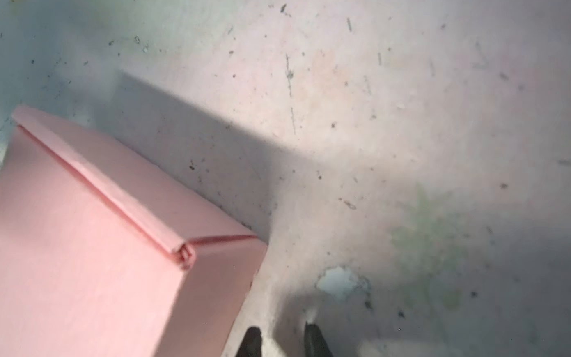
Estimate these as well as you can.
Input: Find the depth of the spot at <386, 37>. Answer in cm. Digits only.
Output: 9.8
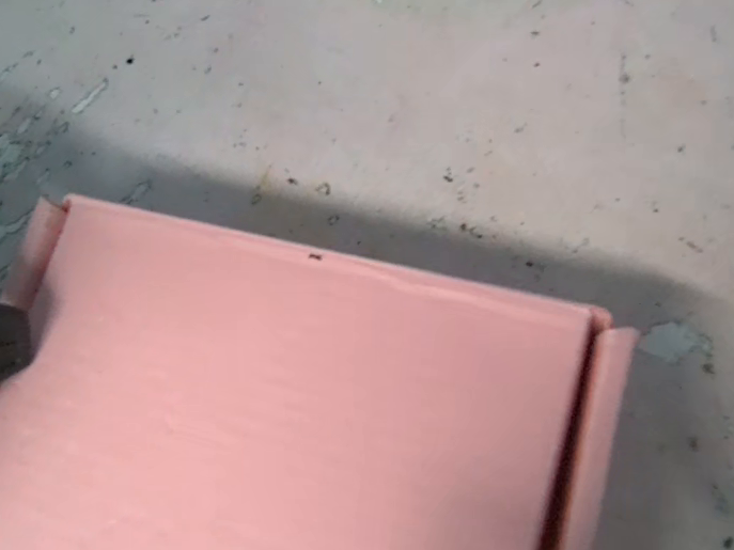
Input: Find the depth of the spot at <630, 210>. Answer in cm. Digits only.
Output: 19.9
